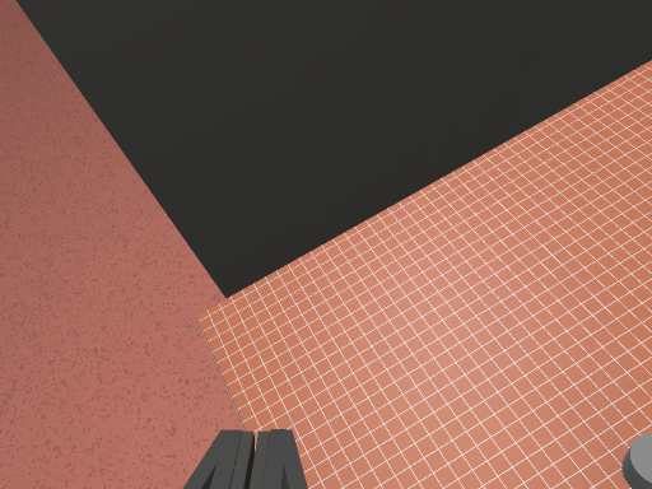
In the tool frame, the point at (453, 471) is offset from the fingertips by 8.3 cm right, 14.8 cm down and 19.3 cm forward.
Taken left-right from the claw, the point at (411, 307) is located 7.1 cm right.
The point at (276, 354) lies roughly 29.5 cm from the fingertips.
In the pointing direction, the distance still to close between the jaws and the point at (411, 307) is 27.6 cm.
